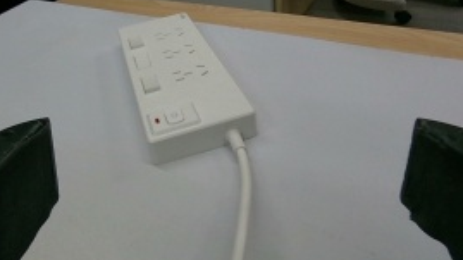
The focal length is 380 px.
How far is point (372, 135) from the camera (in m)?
0.28
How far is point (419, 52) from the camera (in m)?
0.40
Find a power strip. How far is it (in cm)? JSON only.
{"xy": [195, 105], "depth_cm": 30.2}
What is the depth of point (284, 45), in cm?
40.7
